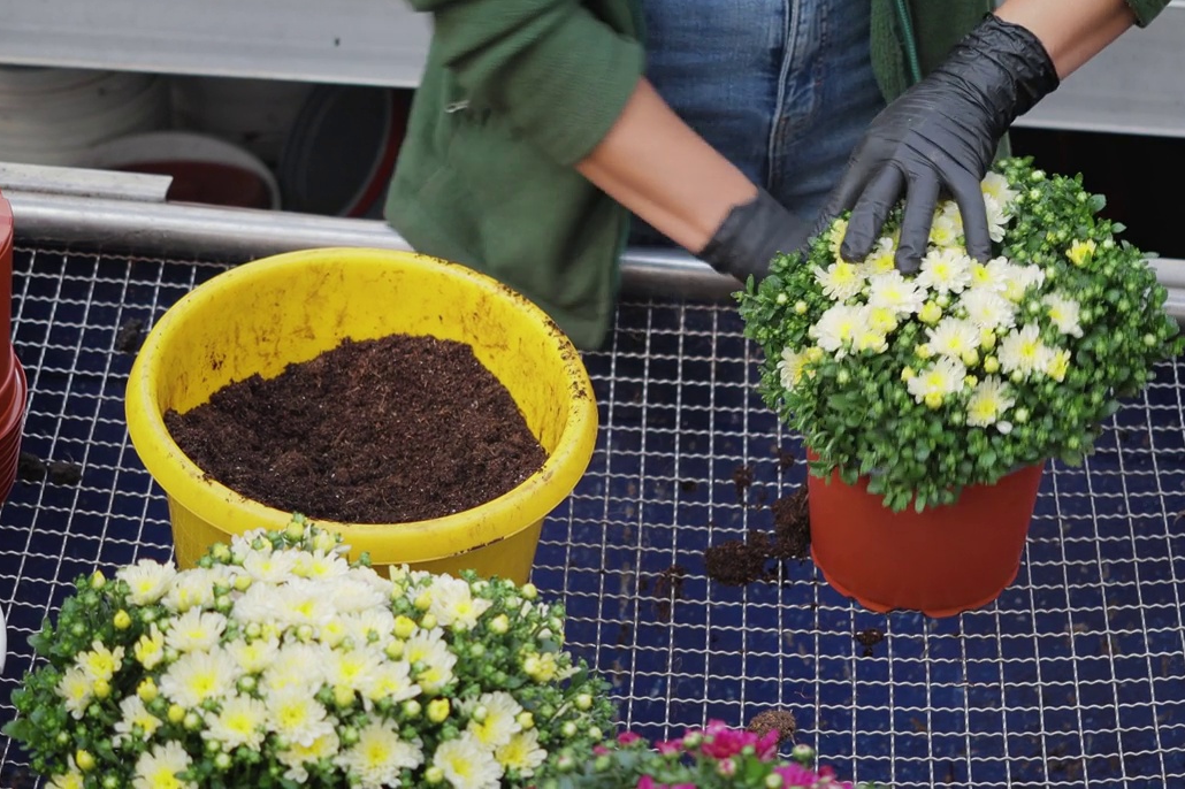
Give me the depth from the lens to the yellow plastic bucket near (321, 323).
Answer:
About 1599 mm.
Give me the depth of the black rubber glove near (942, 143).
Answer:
About 1514 mm.
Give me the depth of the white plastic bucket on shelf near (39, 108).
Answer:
About 2271 mm.
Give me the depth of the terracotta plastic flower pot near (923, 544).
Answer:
About 1514 mm.
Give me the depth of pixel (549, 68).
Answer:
About 1499 mm.
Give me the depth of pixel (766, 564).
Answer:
About 1676 mm.
